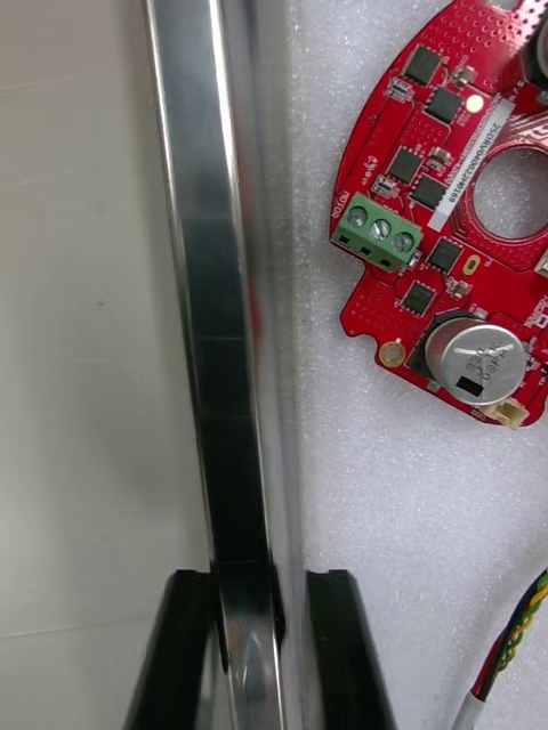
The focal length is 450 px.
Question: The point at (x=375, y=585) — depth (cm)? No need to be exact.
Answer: Close to 12 cm.

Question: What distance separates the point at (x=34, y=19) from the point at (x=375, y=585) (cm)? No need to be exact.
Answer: Roughly 15 cm in a straight line.

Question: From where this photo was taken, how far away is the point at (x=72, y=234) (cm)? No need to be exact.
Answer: It's roughly 10 cm from the lens.

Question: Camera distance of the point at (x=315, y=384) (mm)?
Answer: Its depth is about 108 mm.

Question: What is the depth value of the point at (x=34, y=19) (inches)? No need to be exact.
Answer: Roughly 3 in from the viewpoint.

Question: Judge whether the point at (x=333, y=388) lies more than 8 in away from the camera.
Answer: no

